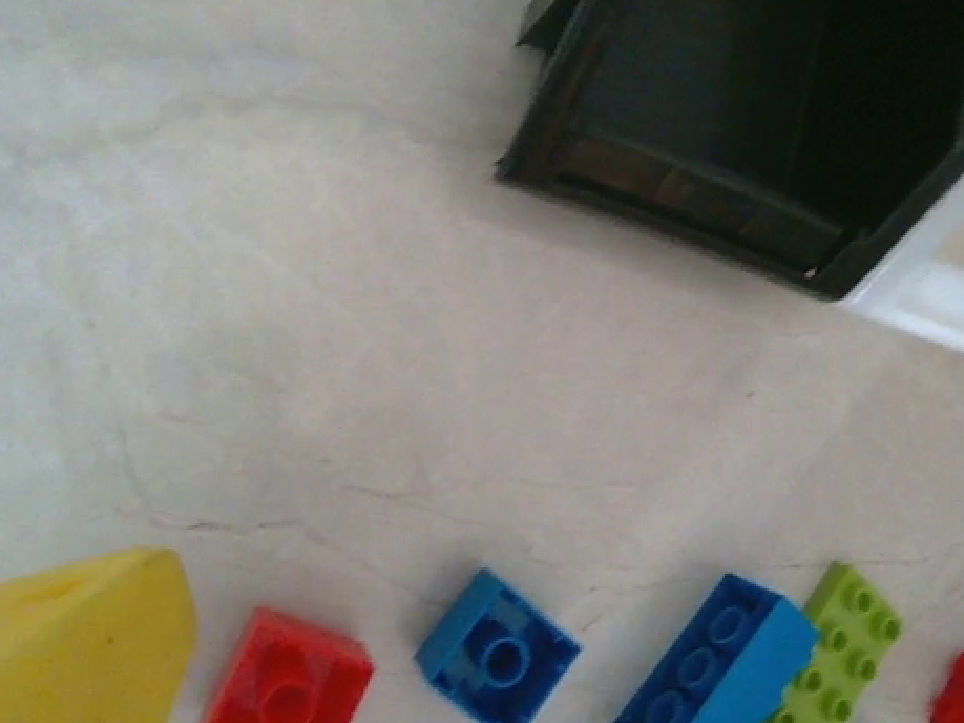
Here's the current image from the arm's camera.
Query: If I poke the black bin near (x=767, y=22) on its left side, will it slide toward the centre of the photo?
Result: no
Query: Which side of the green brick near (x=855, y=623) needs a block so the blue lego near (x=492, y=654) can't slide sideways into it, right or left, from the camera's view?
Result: left
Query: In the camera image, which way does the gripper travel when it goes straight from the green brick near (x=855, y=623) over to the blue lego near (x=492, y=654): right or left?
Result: left
